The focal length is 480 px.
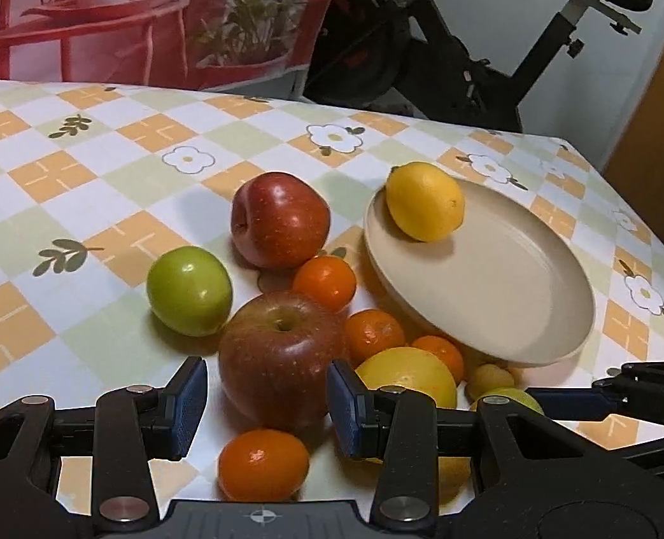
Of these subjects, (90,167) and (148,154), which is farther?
(148,154)

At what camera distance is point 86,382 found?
0.715 ft

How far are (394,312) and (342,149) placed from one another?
203 millimetres

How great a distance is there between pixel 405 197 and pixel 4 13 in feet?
2.32

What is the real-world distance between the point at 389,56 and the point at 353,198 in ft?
3.57

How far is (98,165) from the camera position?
34.3 centimetres

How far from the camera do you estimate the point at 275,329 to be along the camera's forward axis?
210 mm

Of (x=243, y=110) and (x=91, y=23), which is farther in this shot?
(x=91, y=23)

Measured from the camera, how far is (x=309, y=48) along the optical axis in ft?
4.34

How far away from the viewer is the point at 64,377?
0.706 feet

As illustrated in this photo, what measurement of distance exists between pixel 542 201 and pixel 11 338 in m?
0.51

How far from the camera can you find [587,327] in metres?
0.31

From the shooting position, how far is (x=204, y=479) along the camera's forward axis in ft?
0.67

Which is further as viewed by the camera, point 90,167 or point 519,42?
point 519,42

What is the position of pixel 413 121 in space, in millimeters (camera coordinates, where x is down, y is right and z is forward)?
(-177, 102, 553)

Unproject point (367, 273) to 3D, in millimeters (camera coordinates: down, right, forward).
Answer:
(3, 25, 335)

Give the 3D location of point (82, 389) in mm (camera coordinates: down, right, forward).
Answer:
(63, -126, 214)

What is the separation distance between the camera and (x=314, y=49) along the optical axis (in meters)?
1.42

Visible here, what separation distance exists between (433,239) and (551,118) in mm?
1304

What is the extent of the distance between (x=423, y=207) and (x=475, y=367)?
4.81 inches

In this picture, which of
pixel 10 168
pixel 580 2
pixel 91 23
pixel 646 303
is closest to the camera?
pixel 10 168

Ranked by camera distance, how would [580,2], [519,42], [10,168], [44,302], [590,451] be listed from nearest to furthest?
1. [590,451]
2. [44,302]
3. [10,168]
4. [580,2]
5. [519,42]

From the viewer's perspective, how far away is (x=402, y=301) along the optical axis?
0.951 ft
